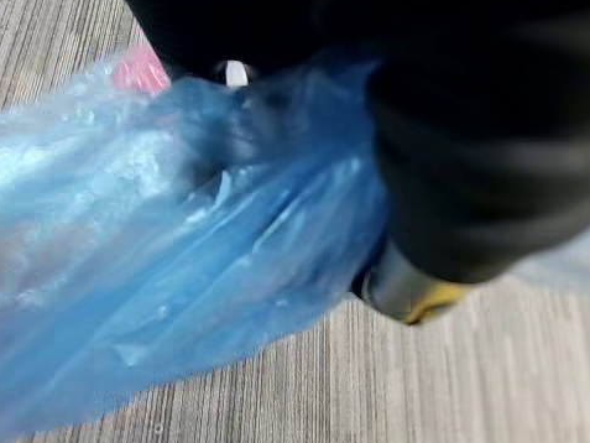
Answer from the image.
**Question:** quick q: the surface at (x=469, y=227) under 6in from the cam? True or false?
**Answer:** True

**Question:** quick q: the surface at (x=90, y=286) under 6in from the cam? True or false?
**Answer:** True

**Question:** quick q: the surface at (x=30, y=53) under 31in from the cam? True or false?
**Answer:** True

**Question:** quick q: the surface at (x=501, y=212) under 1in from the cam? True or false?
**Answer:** False

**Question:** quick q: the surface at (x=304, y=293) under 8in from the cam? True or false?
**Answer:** True

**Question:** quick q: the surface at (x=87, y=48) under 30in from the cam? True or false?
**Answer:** True

